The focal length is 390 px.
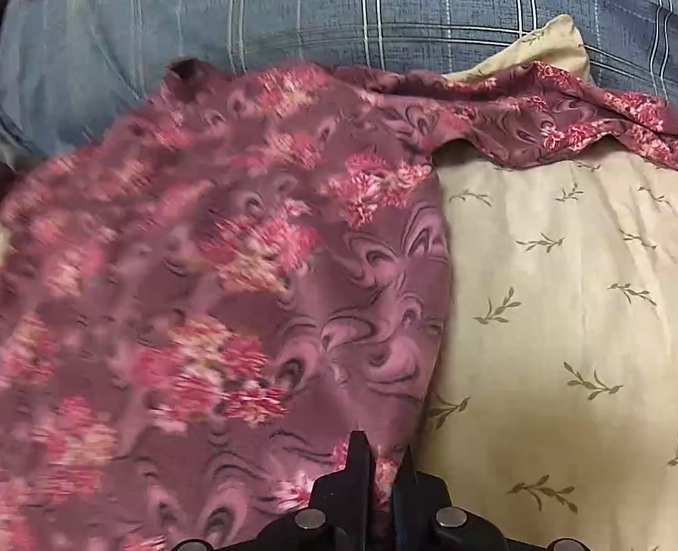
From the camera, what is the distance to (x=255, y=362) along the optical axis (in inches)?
5.88

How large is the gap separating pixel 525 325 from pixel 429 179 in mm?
90

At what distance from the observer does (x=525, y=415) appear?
4.75 inches

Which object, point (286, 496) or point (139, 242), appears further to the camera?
point (139, 242)

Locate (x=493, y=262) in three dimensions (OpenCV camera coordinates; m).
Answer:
(0.070, -0.007, 0.167)

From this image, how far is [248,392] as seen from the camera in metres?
0.14

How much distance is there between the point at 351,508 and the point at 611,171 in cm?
24.4

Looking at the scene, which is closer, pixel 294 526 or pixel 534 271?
pixel 294 526

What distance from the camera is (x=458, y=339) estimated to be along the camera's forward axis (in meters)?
0.15

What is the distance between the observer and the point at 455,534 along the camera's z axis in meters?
0.06

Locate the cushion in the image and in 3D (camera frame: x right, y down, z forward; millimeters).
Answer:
[605,352], at (109, 28, 129)

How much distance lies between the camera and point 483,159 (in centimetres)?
21.7

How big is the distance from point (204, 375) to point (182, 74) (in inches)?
14.88

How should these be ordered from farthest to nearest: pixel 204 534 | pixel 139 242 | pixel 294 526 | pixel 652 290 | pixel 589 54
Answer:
pixel 589 54 → pixel 139 242 → pixel 652 290 → pixel 204 534 → pixel 294 526

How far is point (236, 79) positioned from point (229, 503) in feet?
1.12

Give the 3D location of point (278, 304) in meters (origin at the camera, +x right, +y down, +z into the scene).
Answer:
(-0.025, 0.012, 0.161)

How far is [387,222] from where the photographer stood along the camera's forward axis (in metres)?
0.18

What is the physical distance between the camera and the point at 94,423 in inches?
5.52
